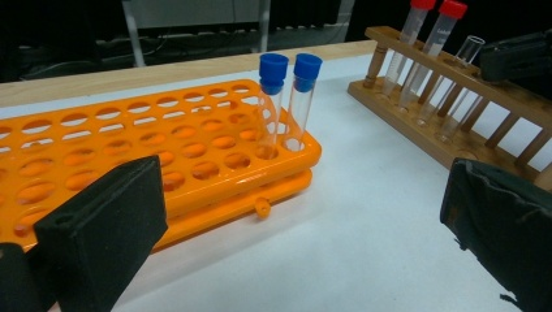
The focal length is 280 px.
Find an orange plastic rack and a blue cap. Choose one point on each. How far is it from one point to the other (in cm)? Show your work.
Orange plastic rack: at (192, 125), depth ~ 21.6 cm
Blue cap: at (272, 69), depth ~ 15.4 cm
Difference in the image plane ~ 6.7 cm
Depth difference = 21.6 - 15.4 = 6.2 cm
Total distance = sqrt(difference in the image plane**2 + depth difference**2) = sqrt(6.7**2 + 6.2**2) = 9.1 cm
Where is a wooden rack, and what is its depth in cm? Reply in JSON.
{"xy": [527, 107], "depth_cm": 21.7}
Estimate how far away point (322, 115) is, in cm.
33.4
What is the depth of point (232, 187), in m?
0.182
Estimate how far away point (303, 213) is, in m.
0.225
